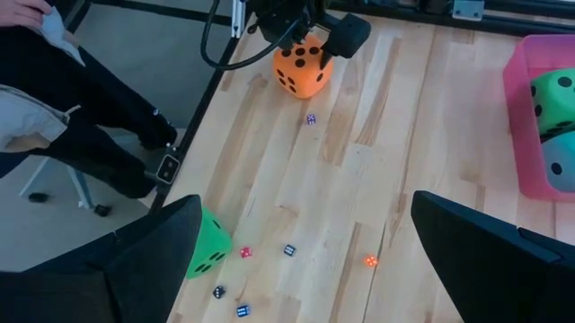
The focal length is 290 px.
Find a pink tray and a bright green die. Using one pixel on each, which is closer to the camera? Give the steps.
Pink tray: at (544, 55), depth ≈ 47.9 cm
Bright green die: at (552, 85), depth ≈ 40.5 cm
Depths: 40.5 < 47.9
Answer: bright green die
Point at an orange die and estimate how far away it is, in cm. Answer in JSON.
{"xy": [302, 79], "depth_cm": 48.1}
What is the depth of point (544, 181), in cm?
38.8
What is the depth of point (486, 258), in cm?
7.4
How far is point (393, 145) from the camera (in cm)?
48.9
